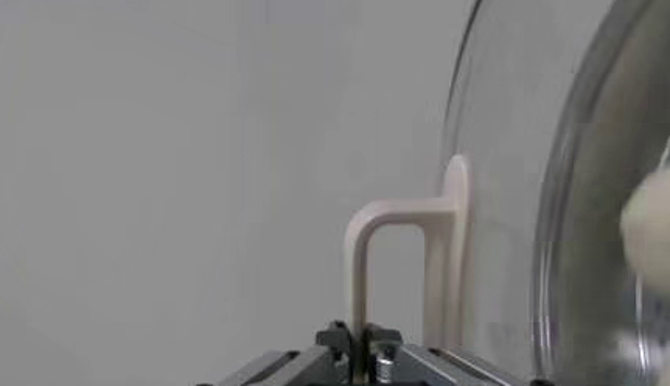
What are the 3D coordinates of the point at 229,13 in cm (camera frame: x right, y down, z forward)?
(-10.4, -17.5, 50.7)

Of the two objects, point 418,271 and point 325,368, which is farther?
point 418,271

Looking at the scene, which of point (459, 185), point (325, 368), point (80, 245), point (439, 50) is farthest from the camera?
point (80, 245)

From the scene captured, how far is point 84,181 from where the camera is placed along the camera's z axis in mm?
531

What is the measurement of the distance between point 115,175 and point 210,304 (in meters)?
0.166

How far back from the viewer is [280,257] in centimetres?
52.5

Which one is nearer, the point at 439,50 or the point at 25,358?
the point at 439,50

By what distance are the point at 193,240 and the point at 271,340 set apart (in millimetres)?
132

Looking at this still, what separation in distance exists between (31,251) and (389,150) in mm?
394

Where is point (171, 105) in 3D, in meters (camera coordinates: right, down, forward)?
(-0.165, -0.088, 0.520)

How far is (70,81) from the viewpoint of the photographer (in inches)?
20.67

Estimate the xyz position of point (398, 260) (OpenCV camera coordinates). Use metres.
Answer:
(0.065, 0.069, 0.523)

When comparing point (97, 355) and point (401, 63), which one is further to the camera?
point (97, 355)

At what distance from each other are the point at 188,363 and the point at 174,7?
0.368 metres

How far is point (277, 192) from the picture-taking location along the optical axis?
518mm

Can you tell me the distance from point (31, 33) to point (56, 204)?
0.176 meters

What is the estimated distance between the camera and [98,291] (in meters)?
0.538

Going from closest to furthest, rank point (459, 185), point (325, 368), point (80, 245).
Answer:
point (325, 368) → point (459, 185) → point (80, 245)

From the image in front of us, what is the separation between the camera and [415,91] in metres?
0.504

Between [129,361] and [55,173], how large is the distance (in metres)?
0.216

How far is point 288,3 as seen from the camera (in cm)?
49.9

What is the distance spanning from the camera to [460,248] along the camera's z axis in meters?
0.231

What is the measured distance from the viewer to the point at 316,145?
1.678 feet
